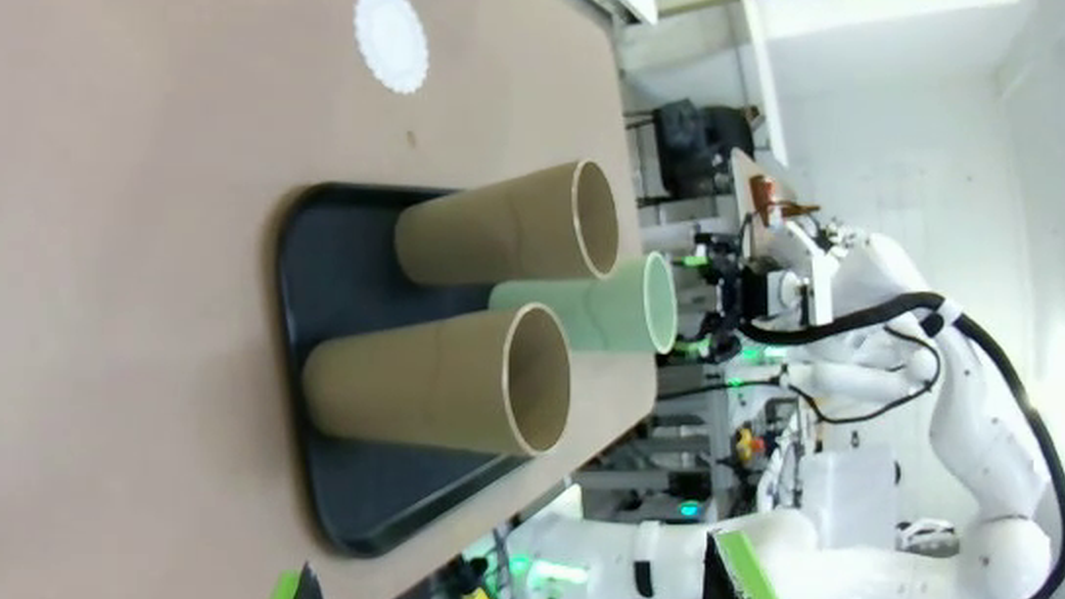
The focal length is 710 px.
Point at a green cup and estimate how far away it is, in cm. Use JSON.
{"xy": [623, 312], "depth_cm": 60.3}
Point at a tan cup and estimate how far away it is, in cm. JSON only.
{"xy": [474, 380], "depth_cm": 36.6}
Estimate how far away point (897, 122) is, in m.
4.01
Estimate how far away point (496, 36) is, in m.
0.73
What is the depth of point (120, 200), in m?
0.35
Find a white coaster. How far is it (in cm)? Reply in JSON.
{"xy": [392, 44], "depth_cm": 56.9}
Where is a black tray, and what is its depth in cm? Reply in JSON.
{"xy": [374, 492], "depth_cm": 50.1}
